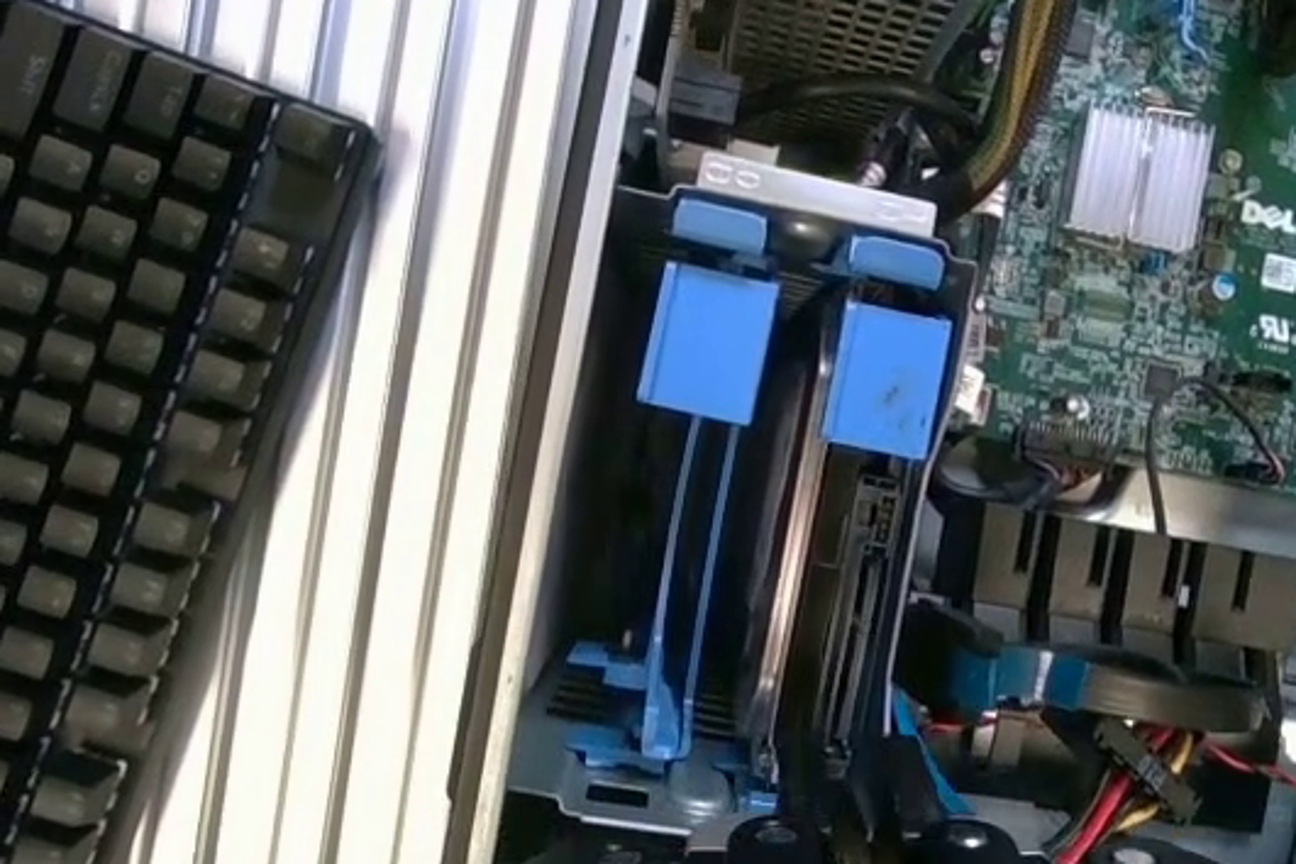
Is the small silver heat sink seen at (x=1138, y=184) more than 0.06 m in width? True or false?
False.
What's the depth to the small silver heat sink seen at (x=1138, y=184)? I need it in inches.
12.4 in or so.
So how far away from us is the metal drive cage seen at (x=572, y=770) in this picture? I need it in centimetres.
19.4 cm.
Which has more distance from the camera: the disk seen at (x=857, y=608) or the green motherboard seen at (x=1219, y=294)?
the green motherboard
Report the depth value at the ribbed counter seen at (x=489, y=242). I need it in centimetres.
32.6 cm from the camera.
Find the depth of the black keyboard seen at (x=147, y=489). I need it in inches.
I'd estimate 11.3 in.
